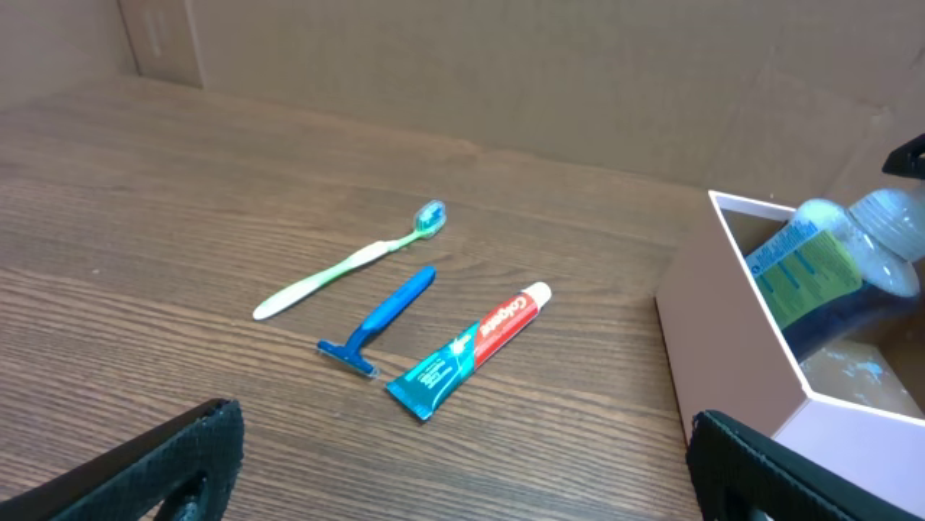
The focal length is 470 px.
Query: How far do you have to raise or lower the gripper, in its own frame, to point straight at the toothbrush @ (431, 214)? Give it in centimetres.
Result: 7.4 down
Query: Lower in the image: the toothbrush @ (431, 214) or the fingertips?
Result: The fingertips.
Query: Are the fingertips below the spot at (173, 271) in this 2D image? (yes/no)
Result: Yes.
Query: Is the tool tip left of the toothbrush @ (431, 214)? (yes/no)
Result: No.
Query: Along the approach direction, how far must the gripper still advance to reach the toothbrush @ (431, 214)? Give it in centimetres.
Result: 32.2
